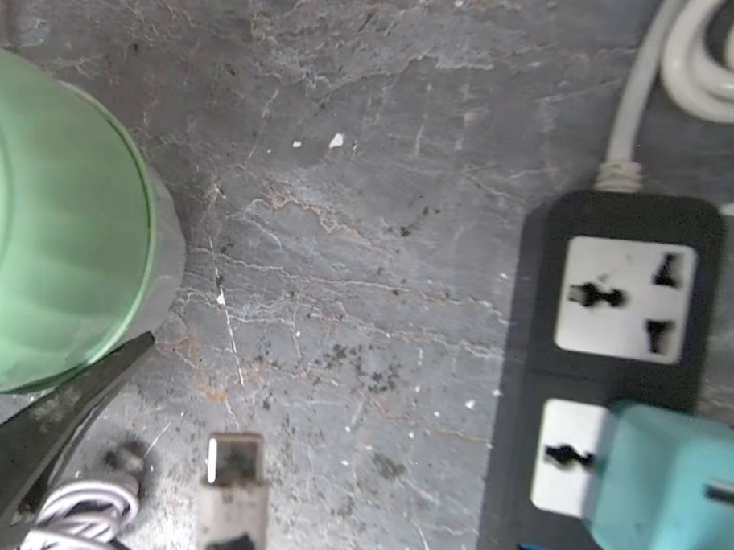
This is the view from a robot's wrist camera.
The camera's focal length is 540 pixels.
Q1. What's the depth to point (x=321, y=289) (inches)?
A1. 8.9

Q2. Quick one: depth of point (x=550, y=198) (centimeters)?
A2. 22.4

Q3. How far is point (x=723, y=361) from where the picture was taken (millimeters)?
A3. 222

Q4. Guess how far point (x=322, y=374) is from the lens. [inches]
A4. 8.8

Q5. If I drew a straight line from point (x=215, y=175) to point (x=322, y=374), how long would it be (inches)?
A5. 3.6

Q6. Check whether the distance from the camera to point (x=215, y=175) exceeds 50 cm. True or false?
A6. false

